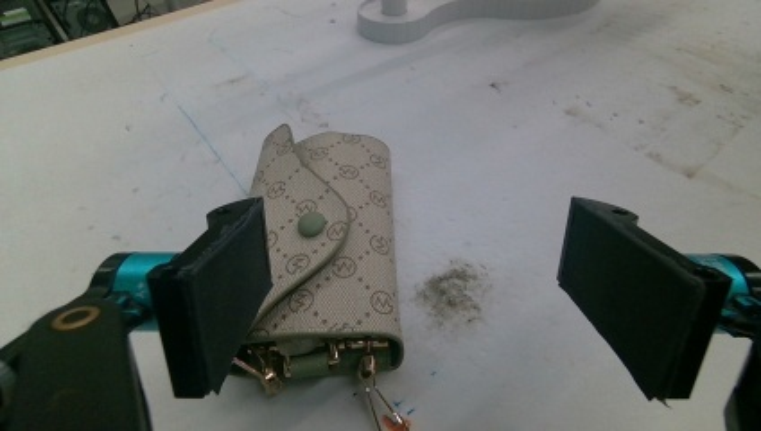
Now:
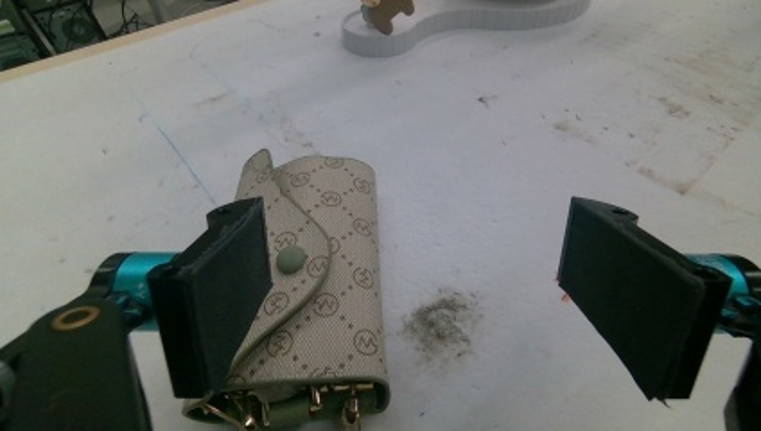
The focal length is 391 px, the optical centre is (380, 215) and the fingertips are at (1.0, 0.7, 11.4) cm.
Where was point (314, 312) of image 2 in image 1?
[333, 273]
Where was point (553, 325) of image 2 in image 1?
[561, 296]
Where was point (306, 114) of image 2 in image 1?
[322, 96]
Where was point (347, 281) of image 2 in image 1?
[364, 246]
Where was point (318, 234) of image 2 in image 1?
[337, 202]
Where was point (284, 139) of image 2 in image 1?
[301, 119]
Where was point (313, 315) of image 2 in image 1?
[332, 275]
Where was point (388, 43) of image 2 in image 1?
[403, 30]
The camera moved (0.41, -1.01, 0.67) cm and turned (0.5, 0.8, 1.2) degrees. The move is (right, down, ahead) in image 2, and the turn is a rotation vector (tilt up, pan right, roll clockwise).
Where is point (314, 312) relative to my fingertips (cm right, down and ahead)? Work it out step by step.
Same point in image 1: (333, 273)
Lens distortion: small
Corrected for the turn = (333, 273) rotated by (-0.5, -0.8, -1.2) degrees = (329, 278)
Disparity in y = 278 - 312 = -34 px
Pixels from centre = 278 - 215 = 63 px
Depth = (focal length · move down - pixels from centre · move ahead) / disparity = (391 · (-1.01) - 63 · 0.67) / (-34) = (-394.91 - 42.21) / (-34) = -437.12 / (-34) = 12.9 cm
Right of the camera = (x - centre x) · depth / focal length = (314 - 380) · 12.9 / 391 = -2.2 cm
Down from the camera = (y - centre y) · depth / focal length = (312 - 215) · 12.9 / 391 = 3.2 cm
From the fingertips = (right, down, depth) - fingertips = (-2.2, 3.2, 12.9) - (1.0, 0.7, 11.4) = (-3.2, 2.5, 1.5) cm
Between the fingers? no
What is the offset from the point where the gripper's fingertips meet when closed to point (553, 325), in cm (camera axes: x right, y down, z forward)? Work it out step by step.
Same point in image 1: (561, 296)
Lens distortion: small
Corrected for the turn = (561, 296) rotated by (-0.5, -0.8, -1.2) degrees = (556, 295)
Disparity in y = 295 - 325 = -30 px
Pixels from centre = 295 - 215 = 80 px
Depth = (focal length · move down - pixels from centre · move ahead) / disparity = (391 · (-1.01) - 80 · 0.67) / (-30) = (-394.91 - 53.6) / (-30) = -448.51 / (-30) = 15.0 cm
Right of the camera = (x - centre x) · depth / focal length = (553 - 380) · 15.0 / 391 = 6.6 cm
Down from the camera = (y - centre y) · depth / focal length = (325 - 215) · 15.0 / 391 = 4.2 cm
From the fingertips = (right, down, depth) - fingertips = (6.6, 4.2, 15.0) - (1.0, 0.7, 11.4) = (5.6, 3.5, 3.6) cm
Between the fingers? no
